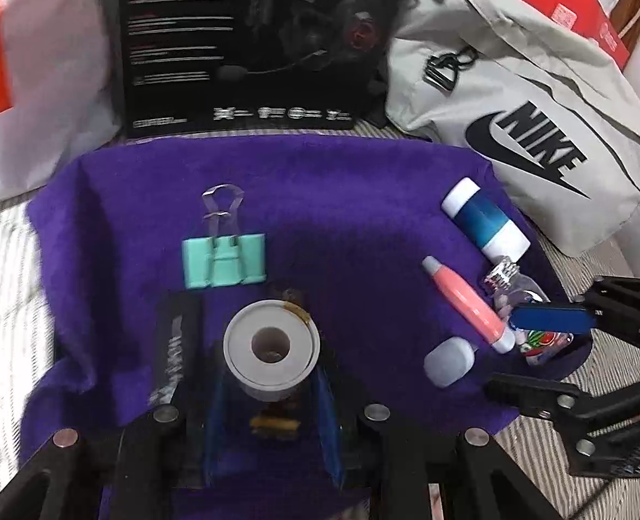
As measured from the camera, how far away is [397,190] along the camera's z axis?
0.26m

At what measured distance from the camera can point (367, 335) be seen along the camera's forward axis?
7.26 inches

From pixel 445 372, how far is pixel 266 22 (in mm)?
249

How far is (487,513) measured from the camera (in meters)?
0.05

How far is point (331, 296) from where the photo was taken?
0.628 feet

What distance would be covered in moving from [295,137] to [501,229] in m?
0.17

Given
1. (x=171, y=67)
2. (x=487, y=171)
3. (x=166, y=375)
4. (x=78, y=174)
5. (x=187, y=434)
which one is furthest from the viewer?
(x=487, y=171)

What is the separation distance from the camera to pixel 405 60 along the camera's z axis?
26.1cm

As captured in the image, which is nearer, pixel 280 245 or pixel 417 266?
pixel 280 245

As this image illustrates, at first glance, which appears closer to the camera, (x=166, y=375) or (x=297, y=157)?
(x=166, y=375)

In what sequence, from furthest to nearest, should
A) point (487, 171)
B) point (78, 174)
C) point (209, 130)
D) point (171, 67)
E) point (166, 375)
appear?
point (487, 171) > point (209, 130) > point (171, 67) > point (78, 174) > point (166, 375)

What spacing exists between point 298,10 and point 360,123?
149 millimetres

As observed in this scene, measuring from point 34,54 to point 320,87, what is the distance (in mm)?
215

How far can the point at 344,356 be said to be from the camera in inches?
6.83

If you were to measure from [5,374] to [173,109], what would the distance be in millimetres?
217

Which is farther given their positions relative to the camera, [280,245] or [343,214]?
[343,214]

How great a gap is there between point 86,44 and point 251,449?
0.807 feet

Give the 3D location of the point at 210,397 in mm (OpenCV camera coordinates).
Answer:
(-29, 38, 83)

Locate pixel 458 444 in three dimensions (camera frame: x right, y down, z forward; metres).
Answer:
(0.036, 0.045, 0.069)

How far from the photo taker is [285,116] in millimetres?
266

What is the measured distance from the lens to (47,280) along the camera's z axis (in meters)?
0.12

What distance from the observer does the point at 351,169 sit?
0.24 meters

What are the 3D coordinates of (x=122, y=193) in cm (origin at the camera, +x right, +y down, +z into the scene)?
(-11.6, -4.1, 17.2)
